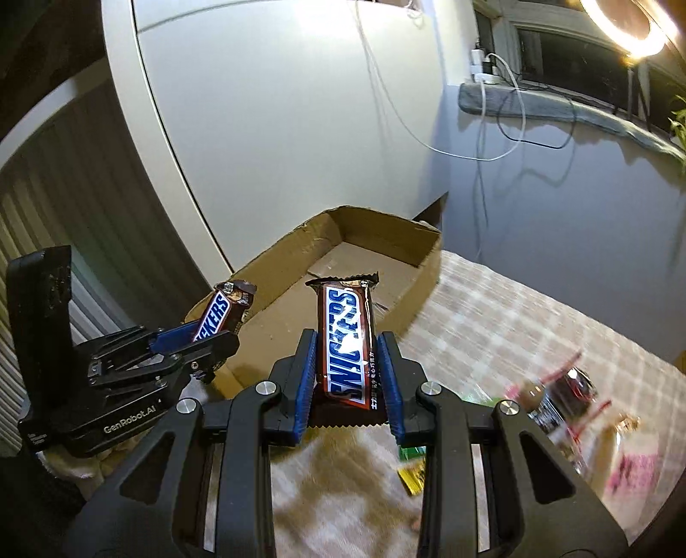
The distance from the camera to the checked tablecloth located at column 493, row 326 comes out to 24.6 cm.
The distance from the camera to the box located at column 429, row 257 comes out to 24.6 cm.
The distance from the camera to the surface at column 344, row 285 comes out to 12.0 cm.
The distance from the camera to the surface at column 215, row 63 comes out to 22.9 cm.
